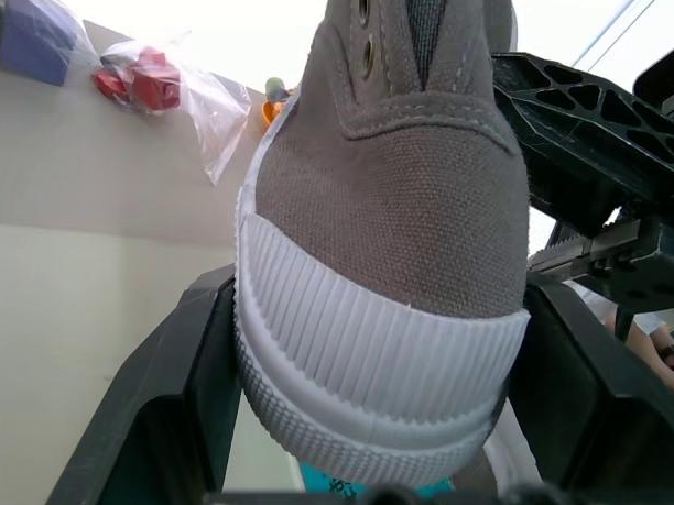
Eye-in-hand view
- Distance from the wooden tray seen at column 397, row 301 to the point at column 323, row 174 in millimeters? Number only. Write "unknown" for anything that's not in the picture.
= unknown
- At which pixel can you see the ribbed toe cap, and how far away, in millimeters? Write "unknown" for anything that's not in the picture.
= column 382, row 353, 61 millimeters
